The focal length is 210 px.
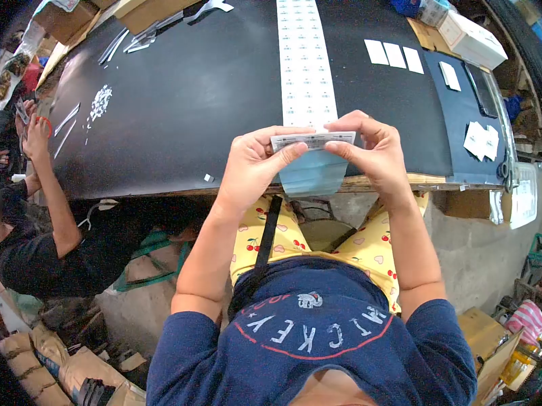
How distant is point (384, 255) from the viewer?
15.20 inches

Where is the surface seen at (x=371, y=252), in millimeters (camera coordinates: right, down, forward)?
(213, 108, 399)

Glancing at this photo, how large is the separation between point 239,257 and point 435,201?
119.5cm

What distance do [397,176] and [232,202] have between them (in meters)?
0.193

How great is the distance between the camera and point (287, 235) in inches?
17.58

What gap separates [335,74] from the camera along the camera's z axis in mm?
328

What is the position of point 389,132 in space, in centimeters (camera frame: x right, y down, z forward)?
(13.7, -8.3, 20.3)

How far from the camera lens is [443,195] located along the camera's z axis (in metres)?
0.949

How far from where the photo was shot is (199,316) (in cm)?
24.7

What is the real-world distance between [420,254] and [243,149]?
282mm

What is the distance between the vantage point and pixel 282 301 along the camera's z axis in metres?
0.279

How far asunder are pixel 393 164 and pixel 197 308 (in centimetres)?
34.6

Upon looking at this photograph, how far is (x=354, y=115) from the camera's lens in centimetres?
22.3

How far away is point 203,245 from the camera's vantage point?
0.870 feet

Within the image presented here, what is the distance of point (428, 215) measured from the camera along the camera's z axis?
3.326 ft

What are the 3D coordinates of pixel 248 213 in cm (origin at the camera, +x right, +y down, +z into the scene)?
(-5.0, 2.3, 46.9)

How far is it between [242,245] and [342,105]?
34.8cm
